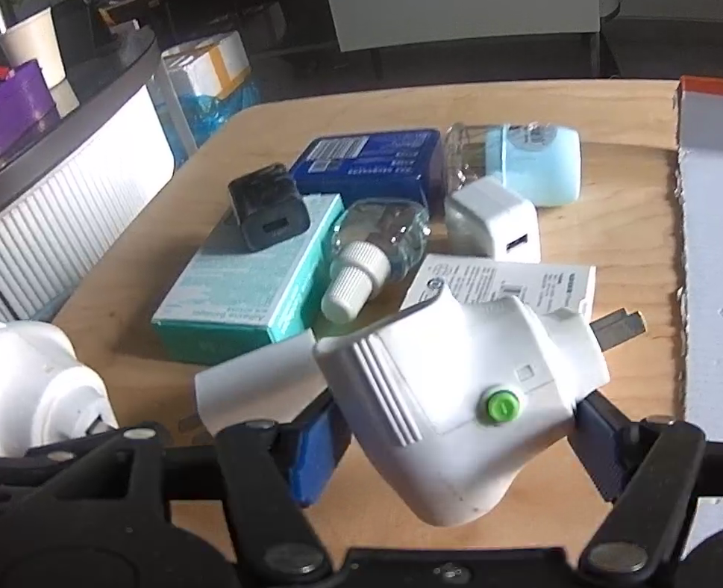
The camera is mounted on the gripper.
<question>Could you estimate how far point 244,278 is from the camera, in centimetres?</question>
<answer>25.8</answer>
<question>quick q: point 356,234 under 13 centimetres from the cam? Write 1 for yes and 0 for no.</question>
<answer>0</answer>
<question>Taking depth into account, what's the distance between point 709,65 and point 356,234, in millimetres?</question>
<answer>1388</answer>
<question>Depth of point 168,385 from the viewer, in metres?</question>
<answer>0.261</answer>
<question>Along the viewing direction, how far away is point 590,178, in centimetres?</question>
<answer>29.9</answer>
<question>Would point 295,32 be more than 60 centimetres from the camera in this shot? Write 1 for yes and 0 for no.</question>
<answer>1</answer>
